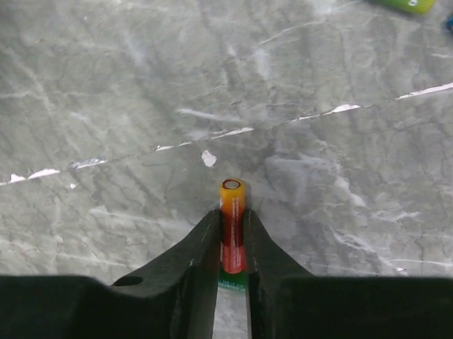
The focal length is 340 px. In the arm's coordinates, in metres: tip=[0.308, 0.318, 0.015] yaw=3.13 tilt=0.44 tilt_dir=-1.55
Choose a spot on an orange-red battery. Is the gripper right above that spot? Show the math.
Orange-red battery: pixel (232, 189)
Where the gripper would land: (230, 218)
Offset right in the image ≈ 0.001 m
Offset up in the image ≈ 0.017 m
Image right, in the arm's axes = (cos(yaw), sin(yaw)) = (cos(3.13), sin(3.13)) = (-1.000, 0.012)
Image up, in the arm's axes = (-sin(yaw), cos(yaw)) = (-0.012, -1.000)
Move = offset right × image right + offset up × image up = 0.001 × (-1.000, 0.012) + 0.017 × (-0.012, -1.000) = (-0.001, -0.017) m
Target = tip + move = (0.308, 0.318) + (-0.001, -0.017) = (0.307, 0.301) m
Distance to move = √((-0.001)² + (-0.017)²) = 0.017 m
Lined up (within 0.02 m)? 0.017 < 0.02, so yes
